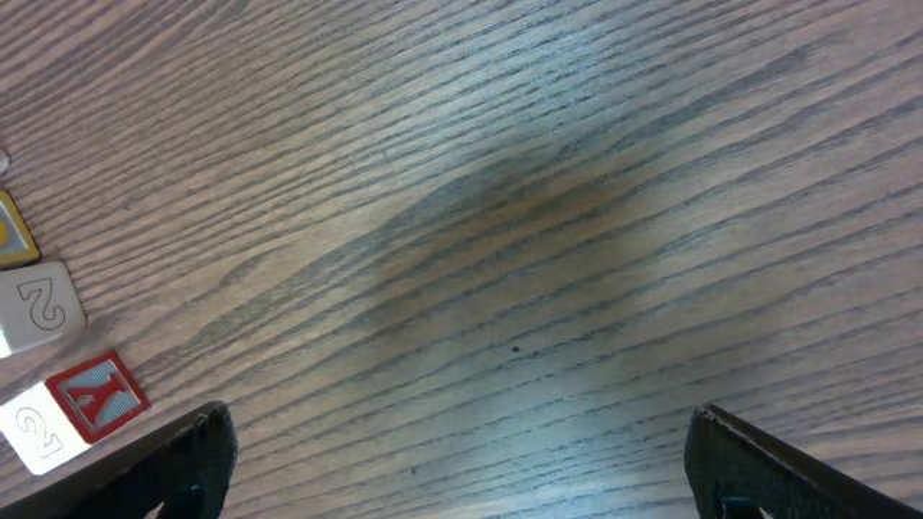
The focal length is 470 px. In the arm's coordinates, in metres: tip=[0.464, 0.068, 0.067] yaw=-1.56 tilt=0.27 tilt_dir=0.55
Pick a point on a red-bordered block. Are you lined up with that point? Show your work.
Red-bordered block: pixel (101, 398)
Spot straight below the gripper: (486, 315)
Offset right in the picture ~ -0.150 m
Offset up in the picture ~ -0.038 m
Picture right, in the arm's axes = (cos(yaw), sin(yaw)) = (cos(-1.56), sin(-1.56)) = (0.011, -1.000)
Picture up, in the arm's axes = (-sin(yaw), cos(yaw)) = (1.000, 0.011)
Move = offset right * picture right + offset up * picture up = -0.150 * (0.011, -1.000) + (-0.038) * (1.000, 0.011) = (-0.040, 0.150) m
New position = tip + move = (0.464, 0.068) + (-0.040, 0.150) = (0.424, 0.218) m
Distance to move = sqrt((-0.040)**2 + 0.150**2) = 0.155 m
Lined up (within 0.02 m)? 0.155 >= 0.02, so no
